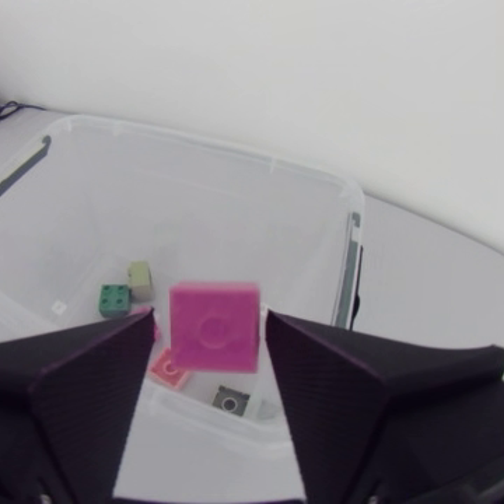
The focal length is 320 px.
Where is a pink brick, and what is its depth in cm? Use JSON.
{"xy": [216, 333], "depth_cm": 12.1}
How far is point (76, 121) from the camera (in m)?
0.27
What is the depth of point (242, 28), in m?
0.39
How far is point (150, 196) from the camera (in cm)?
29.8
